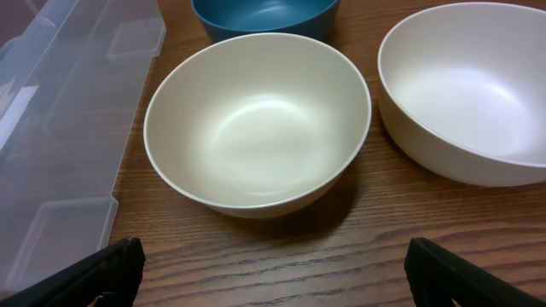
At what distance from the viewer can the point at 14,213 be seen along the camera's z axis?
0.150 meters

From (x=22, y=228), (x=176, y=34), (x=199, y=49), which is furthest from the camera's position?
(x=176, y=34)

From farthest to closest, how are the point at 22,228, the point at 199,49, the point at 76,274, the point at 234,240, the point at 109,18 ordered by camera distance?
the point at 199,49 > the point at 109,18 > the point at 234,240 > the point at 22,228 > the point at 76,274

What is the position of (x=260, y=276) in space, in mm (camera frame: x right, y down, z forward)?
(-7, 90, 201)

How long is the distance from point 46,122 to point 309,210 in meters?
0.191

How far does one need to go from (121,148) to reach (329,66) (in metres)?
0.206

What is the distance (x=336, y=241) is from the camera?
0.208 metres

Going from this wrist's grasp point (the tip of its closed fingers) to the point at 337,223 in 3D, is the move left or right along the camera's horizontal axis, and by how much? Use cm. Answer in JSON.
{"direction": "right", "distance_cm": 5.2}

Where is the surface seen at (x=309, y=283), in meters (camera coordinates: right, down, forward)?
(0.027, 0.093, 0.194)

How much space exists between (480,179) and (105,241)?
0.284m

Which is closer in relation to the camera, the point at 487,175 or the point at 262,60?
the point at 487,175

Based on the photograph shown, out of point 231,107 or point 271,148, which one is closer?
point 271,148

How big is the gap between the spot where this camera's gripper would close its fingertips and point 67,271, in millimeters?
57

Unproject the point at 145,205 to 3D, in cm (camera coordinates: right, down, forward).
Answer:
(-11.0, 4.7, 24.3)

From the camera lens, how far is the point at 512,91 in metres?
0.255

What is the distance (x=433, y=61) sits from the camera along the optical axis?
0.891 ft

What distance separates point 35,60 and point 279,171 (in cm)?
18.0

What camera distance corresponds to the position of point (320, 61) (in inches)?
9.46

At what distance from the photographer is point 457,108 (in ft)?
0.846

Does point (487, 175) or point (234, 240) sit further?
point (234, 240)

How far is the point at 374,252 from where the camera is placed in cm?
20.1

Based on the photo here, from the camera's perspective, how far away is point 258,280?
0.199 metres

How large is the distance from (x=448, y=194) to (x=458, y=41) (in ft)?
0.494

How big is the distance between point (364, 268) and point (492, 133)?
16.8 cm

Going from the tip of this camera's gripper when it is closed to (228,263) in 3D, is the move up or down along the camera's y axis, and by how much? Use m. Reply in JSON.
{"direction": "down", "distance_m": 0.049}

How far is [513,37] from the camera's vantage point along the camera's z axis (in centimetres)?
24.3

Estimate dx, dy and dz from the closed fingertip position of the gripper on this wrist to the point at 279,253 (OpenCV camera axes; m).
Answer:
(0.007, 0.042, 0.113)
